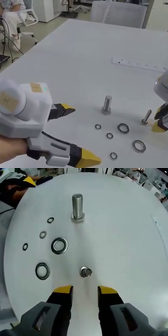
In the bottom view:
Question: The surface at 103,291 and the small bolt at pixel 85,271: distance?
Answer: About 5.8 cm.

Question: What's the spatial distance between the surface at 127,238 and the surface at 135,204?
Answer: About 19.5 cm.

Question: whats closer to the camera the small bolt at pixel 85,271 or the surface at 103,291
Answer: The surface at 103,291.

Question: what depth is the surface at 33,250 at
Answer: About 14.2 cm.

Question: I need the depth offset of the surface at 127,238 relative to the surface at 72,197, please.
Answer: About 5.4 cm.

